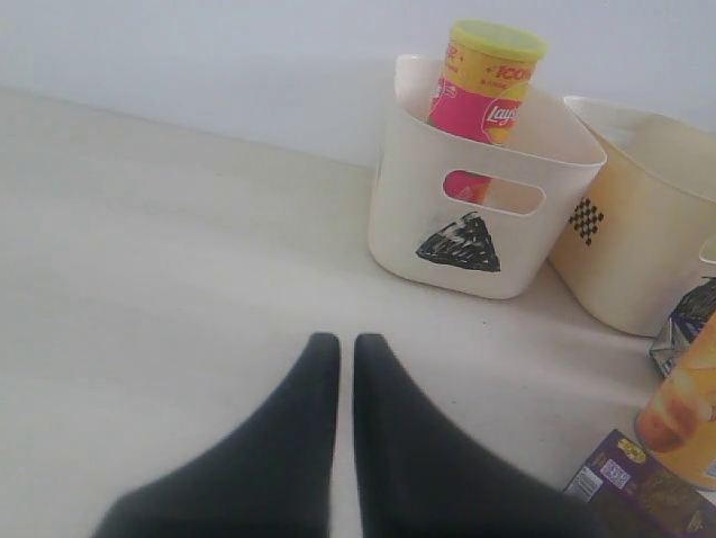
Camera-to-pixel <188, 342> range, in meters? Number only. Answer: 0.379
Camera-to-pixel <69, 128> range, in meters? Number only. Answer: 0.598
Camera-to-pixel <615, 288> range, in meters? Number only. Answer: 0.489
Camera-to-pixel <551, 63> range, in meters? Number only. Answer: 0.614
